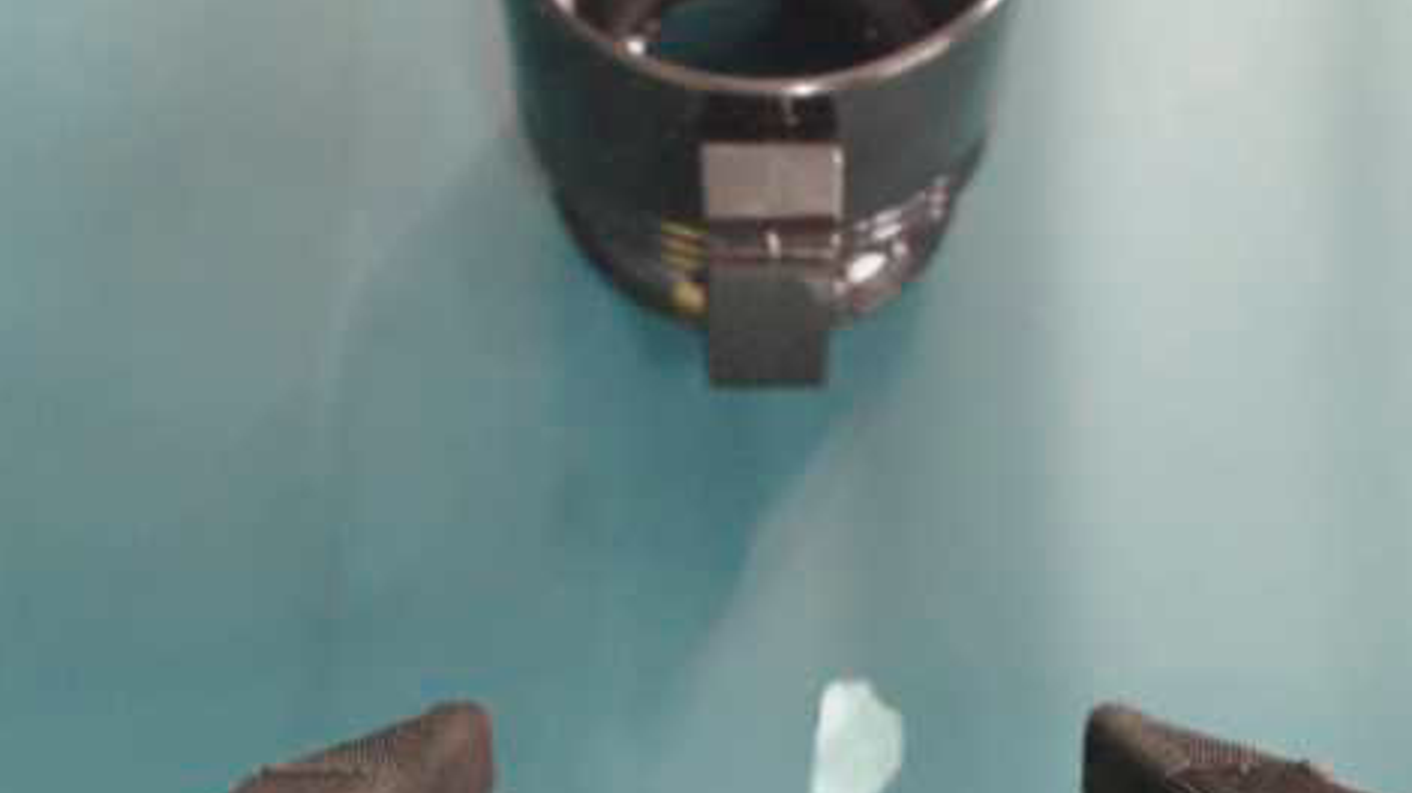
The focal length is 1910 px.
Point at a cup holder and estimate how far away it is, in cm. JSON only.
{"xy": [767, 97], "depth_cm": 21.6}
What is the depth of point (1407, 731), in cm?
27.0
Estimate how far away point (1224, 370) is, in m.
0.29
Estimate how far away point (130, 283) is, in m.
0.28
